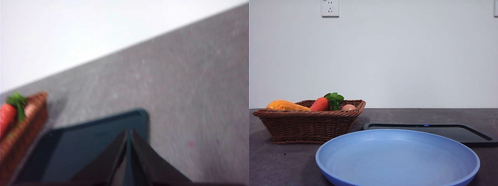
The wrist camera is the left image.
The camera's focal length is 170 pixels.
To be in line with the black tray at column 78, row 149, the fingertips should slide 9.6 cm left.
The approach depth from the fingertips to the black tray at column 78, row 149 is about 17.2 cm.
